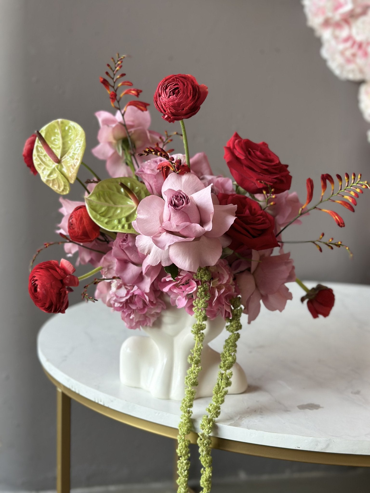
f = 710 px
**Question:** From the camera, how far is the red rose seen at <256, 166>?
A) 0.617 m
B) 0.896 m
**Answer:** B

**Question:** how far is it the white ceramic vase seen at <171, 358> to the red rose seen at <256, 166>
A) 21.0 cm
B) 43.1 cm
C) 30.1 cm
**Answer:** C

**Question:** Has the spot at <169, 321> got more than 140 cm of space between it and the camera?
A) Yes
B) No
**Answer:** B

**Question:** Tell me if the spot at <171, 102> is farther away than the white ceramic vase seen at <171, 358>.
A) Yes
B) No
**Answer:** B

